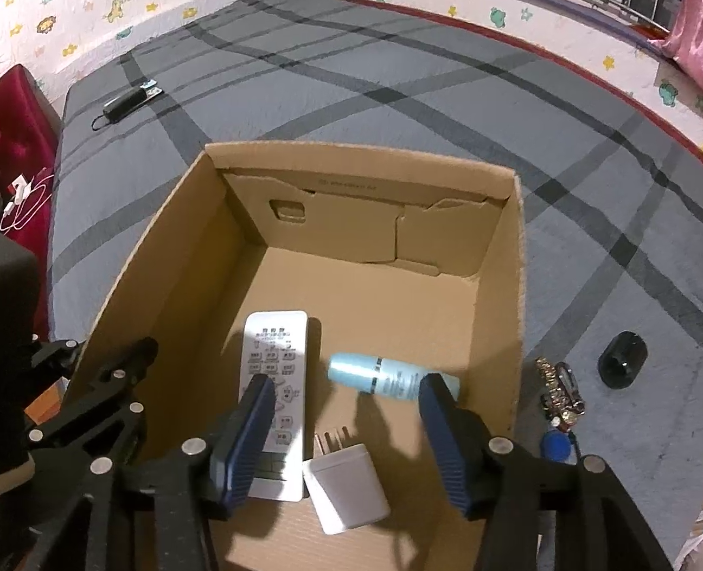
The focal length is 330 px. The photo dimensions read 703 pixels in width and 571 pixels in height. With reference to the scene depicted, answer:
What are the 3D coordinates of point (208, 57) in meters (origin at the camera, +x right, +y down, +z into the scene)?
(-0.421, -0.679, 0.750)

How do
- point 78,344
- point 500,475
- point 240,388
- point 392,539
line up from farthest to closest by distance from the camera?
point 240,388 > point 392,539 > point 78,344 > point 500,475

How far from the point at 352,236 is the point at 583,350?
0.735ft

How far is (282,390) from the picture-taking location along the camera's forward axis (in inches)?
8.32

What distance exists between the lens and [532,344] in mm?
244

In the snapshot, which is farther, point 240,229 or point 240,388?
point 240,229

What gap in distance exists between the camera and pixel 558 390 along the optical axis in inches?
8.67

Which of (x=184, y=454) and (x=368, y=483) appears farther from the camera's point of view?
(x=368, y=483)

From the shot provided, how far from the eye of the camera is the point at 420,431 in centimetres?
21.1

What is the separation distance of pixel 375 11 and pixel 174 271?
121.1cm

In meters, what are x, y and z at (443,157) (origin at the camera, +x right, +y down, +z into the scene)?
(0.055, -0.076, 0.183)

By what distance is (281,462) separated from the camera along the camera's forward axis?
0.624 ft

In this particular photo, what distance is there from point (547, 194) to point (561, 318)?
0.173 m

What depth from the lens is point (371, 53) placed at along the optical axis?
0.626 metres

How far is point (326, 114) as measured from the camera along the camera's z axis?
1.517ft

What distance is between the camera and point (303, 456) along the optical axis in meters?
0.193

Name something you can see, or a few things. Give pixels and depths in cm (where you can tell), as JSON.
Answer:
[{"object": "bed", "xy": [409, 98], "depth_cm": 48.1}, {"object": "pale blue bottle", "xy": [382, 377], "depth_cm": 21.0}, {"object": "dark power bank", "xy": [126, 102], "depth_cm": 56.6}, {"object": "chunky white charger", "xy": [347, 488], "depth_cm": 17.0}, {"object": "open cardboard box", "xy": [515, 299], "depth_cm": 14.3}, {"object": "long white remote", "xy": [281, 383]}]

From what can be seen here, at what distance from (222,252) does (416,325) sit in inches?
6.64
